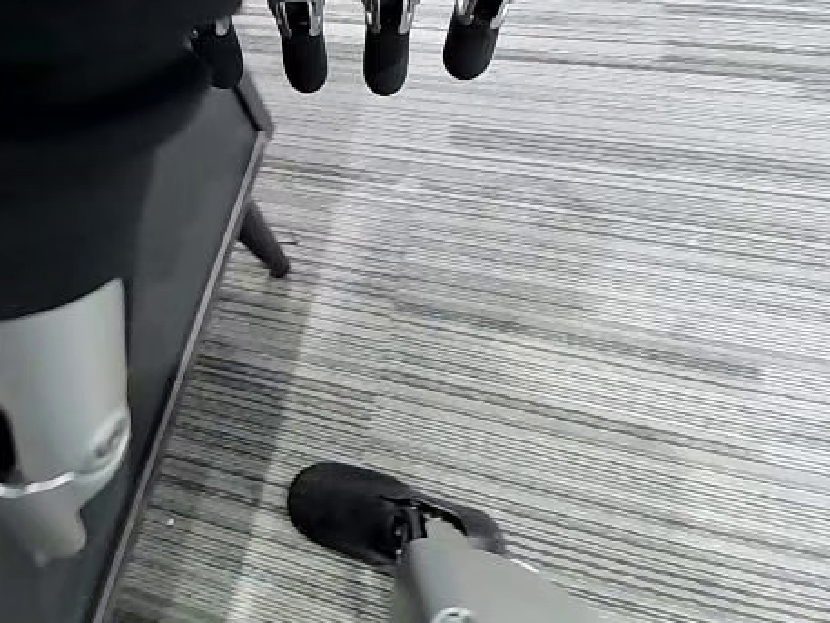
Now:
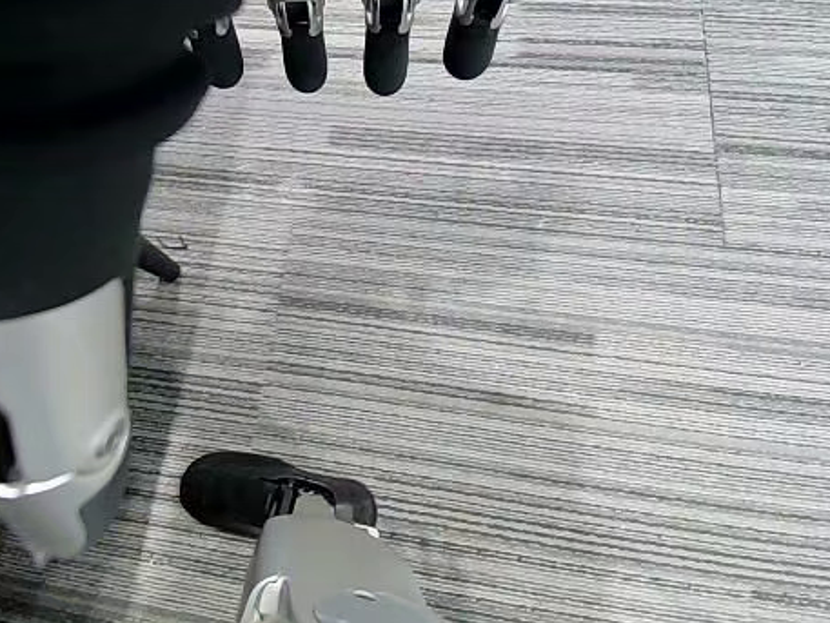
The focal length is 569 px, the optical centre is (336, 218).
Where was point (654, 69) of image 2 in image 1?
[820, 79]
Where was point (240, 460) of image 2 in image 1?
[352, 474]
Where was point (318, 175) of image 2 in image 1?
[437, 175]
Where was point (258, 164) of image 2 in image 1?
[373, 161]
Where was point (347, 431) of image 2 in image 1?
[470, 454]
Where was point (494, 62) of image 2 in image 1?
[632, 65]
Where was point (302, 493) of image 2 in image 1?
[429, 518]
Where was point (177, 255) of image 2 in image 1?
[287, 250]
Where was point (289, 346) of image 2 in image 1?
[405, 354]
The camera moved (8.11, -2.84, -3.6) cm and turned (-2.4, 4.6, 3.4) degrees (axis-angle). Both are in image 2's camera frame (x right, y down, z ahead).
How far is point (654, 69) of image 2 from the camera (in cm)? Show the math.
In image 1: (820, 79)
Lens distortion: small
Corrected for the turn = (820, 79) rotated by (2.4, -4.6, -3.4) degrees = (742, 37)
Disparity in x = 742 − 654 = 88 px
Pixels from centre = 742 − 336 = 406 px
Depth = (focal length × move right − pixels from centre × move ahead) / disparity = (569 × 8.11 − 406 × (-3.6)) / 88 = (4614.59 − (-1461.6)) / 88 = 6076.19 / 88 = 69.0 cm
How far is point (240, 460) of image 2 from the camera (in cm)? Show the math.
In image 1: (352, 474)
Lens distortion: small
Corrected for the turn = (352, 474) rotated by (2.4, -4.6, -3.4) degrees = (321, 446)
Disparity in x = 321 − 240 = 81 px
Pixels from centre = 321 − 336 = -15 px
Depth = (focal length × move right − pixels from centre × move ahead) / disparity = (569 × 8.11 − (-15) × (-3.6)) / 81 = (4614.59 − 54) / 81 = 4560.59 / 81 = 56.3 cm
